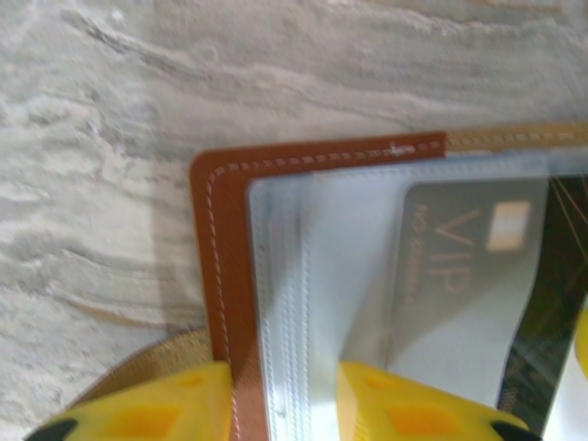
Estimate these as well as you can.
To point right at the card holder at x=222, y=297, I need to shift 1 in to the left and 1 in up.
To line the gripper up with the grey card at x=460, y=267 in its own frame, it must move 1 in up.
